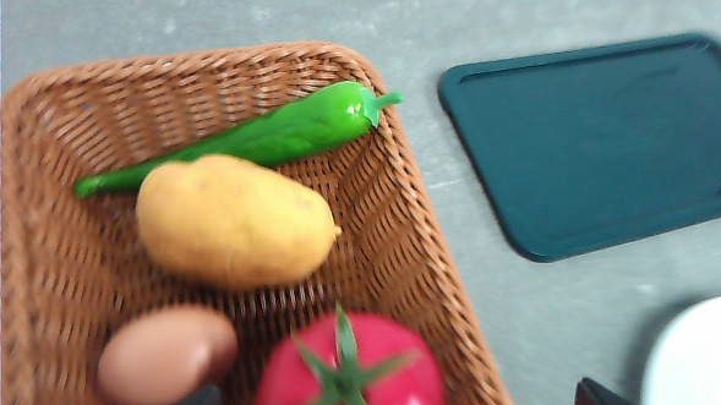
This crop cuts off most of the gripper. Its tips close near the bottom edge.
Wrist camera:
The planar move that aligns the end effector with the green pepper at (265,137) is 3.0 inches left and 1.1 inches up.
Relative to the fingertips, the closer of the tomato at (349,400) and the yellow potato at (234,222) is the tomato.
Aligning the TCP with the brown egg at (164,356) requires a shift to the left.
From the viewpoint of this photo, the brown egg at (164,356) is 9.7 inches away.
The camera sees the green pepper at (265,137) at a depth of 12.0 inches.
